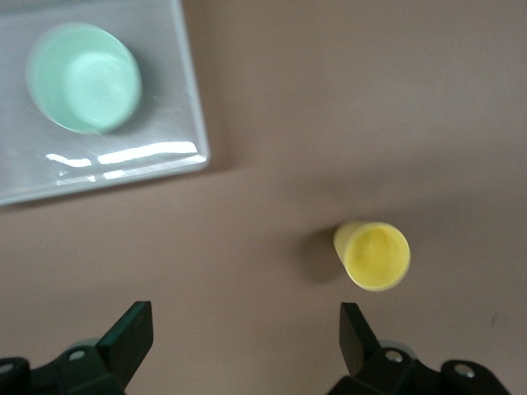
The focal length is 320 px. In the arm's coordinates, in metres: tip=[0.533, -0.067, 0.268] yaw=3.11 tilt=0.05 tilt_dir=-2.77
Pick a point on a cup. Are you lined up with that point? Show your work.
Cup: pixel (372, 250)
Where the gripper would land: (249, 233)
Offset right in the image ≈ 0.166 m
Offset up in the image ≈ -0.026 m
Image right, in the arm's axes = (cos(yaw), sin(yaw)) = (cos(3.11), sin(3.11)) = (-1.000, 0.032)
Image up, in the arm's axes = (-sin(yaw), cos(yaw)) = (-0.032, -1.000)
Move = offset right * image right + offset up * image up = 0.166 * (-1.000, 0.032) + (-0.026) * (-0.032, -1.000) = (-0.165, 0.031) m
Goal = tip + move = (0.533, -0.067) + (-0.165, 0.031) = (0.368, -0.036) m
Distance to move = sqrt((-0.165)^2 + 0.031^2) = 0.168 m
Lined up (within 0.02 m)? 0.168 >= 0.02, so no
